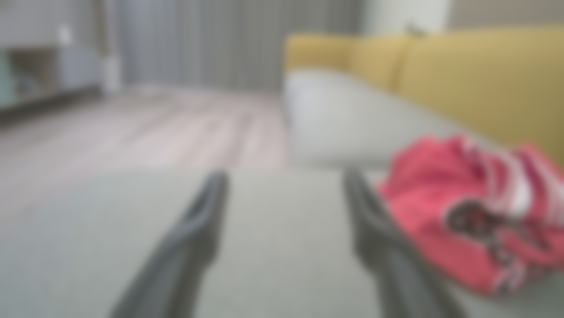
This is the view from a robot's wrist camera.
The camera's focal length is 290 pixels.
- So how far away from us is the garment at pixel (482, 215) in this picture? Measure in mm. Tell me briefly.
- Estimated at 270 mm.
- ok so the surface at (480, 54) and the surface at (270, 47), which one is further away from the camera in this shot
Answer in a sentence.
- The surface at (270, 47) is further.
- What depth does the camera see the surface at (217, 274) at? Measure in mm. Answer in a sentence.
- The camera is 266 mm from the surface at (217, 274).
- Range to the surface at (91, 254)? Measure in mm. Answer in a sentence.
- I'd say 290 mm.
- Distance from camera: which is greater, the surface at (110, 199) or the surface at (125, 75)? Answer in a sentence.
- I'd go with the surface at (125, 75).
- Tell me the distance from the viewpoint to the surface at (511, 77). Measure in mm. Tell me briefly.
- About 853 mm from the camera.
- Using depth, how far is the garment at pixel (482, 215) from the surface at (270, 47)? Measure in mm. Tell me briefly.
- Straight line: 3660 mm.
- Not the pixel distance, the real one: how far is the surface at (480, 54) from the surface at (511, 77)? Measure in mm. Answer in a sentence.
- They're about 198 mm apart.
